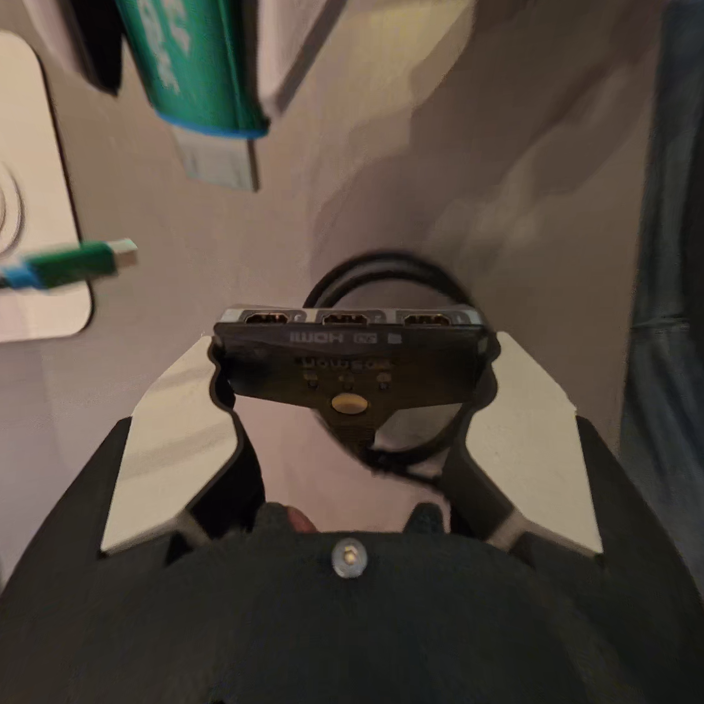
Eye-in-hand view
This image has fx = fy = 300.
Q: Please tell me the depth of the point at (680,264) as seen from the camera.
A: 8 inches
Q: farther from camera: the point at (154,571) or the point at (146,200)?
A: the point at (146,200)
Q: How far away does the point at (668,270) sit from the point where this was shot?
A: 8 inches
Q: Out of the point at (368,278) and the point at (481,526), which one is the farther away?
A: the point at (368,278)
